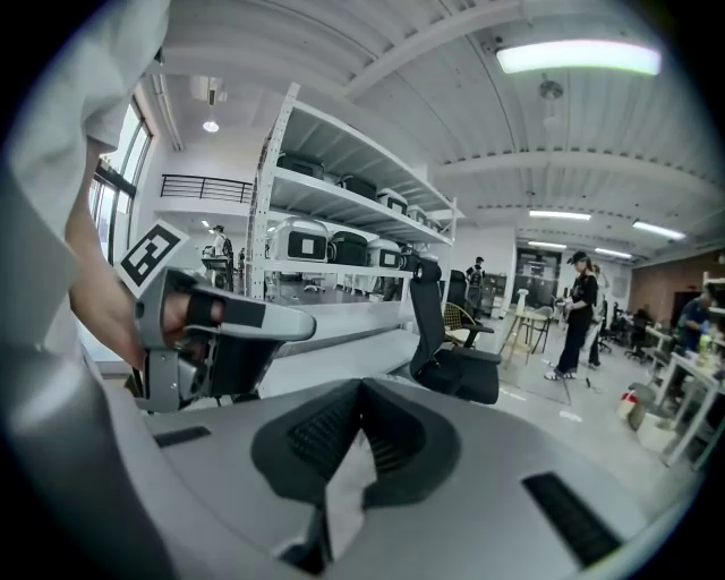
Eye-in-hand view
depth of the surface at (x=253, y=150)
Use centimetres. No need to be exact. Write numbers in words.

three hundred thirty-nine centimetres

is the camera less than 400 centimetres away from the surface at (x=496, y=350)
Reply YES or NO.

YES

The surface at (x=309, y=269) vs the surface at (x=411, y=286): is the first one farther from the camera? Reply YES or NO.

NO

Distance of the surface at (x=229, y=178) relative to the surface at (x=253, y=150) in centimetres? No need to be exact. Write numbers in words.

one hundred seventy-five centimetres

Between the surface at (x=411, y=286) and the surface at (x=496, y=350), how far is it in centimetres? No need to be exact. Write numbers in words.

two hundred thirty-one centimetres

